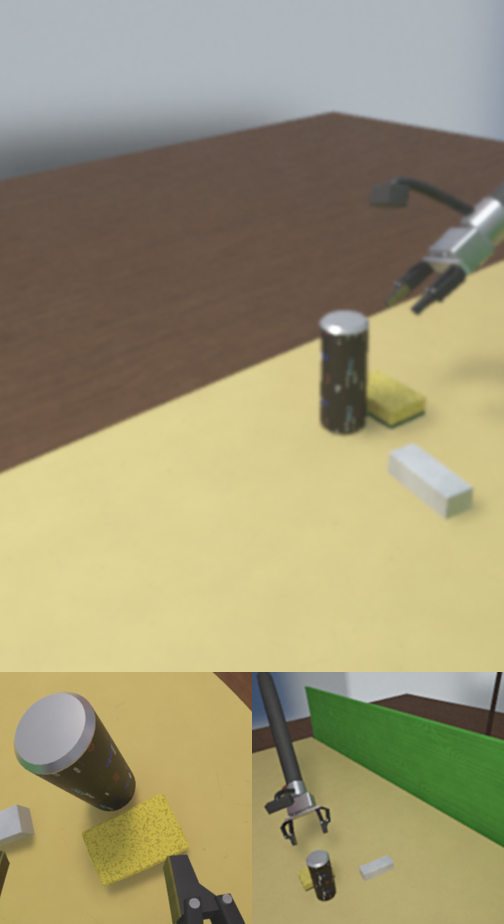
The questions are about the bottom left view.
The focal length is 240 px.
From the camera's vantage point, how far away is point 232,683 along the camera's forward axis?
112.7 centimetres

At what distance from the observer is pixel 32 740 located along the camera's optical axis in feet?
0.40

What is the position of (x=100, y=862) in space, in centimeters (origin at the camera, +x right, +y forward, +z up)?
(-2.2, 20.8, -5.9)

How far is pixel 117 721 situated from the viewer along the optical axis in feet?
0.87

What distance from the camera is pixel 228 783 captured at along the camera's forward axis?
0.22 m

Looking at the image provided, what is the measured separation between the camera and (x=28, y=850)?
0.25m

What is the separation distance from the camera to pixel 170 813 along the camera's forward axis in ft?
0.67

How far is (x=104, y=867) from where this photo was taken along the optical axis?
20.7 cm

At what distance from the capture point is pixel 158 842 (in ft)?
0.66

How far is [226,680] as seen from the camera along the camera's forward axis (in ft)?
3.73
